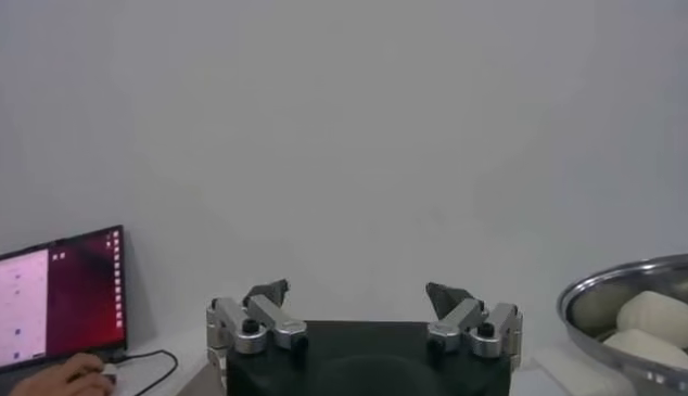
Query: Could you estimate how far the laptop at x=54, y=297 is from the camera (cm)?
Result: 72.9 centimetres
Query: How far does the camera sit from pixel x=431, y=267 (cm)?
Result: 67.0 centimetres
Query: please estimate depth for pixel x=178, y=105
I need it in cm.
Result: 74.5 centimetres
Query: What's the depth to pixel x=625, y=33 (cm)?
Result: 60.6 centimetres
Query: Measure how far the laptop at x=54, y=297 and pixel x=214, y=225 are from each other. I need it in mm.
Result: 364 millimetres
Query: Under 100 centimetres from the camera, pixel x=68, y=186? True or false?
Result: true
